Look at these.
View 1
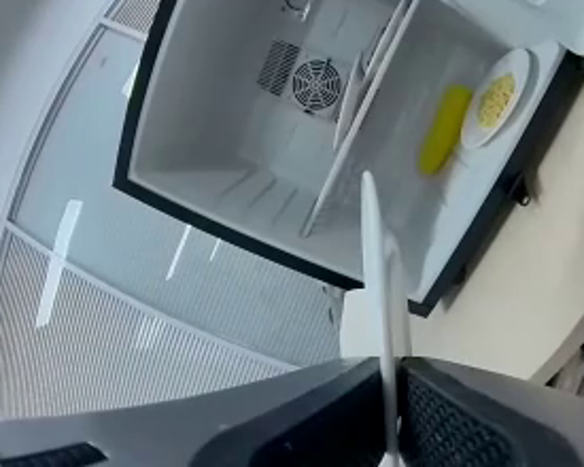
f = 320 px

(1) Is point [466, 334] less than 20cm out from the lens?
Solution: Nope.
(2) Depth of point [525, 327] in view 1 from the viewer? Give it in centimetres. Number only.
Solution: 24.6
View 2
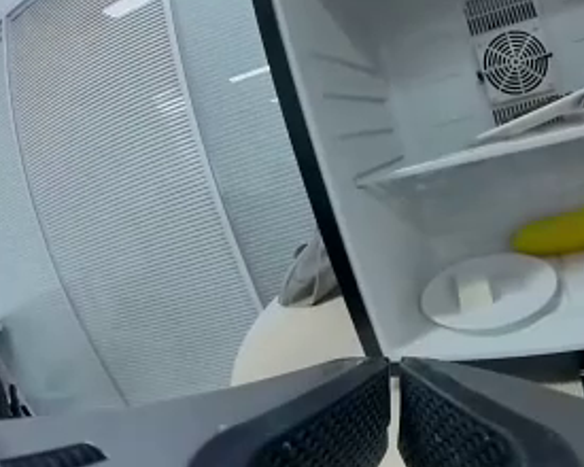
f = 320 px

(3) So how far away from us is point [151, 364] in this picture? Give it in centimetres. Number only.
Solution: 174.3
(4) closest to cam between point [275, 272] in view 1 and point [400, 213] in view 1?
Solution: point [400, 213] in view 1
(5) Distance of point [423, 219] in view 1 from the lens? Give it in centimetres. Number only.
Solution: 46.5
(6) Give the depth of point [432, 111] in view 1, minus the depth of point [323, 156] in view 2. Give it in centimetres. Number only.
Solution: 20.6
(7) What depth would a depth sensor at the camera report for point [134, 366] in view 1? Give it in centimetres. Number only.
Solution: 151.5
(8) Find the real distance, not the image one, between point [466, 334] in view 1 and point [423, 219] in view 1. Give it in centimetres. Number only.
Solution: 19.1
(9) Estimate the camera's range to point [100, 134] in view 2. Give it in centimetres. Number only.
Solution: 148.2
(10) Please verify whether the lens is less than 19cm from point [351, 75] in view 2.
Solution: Nope.
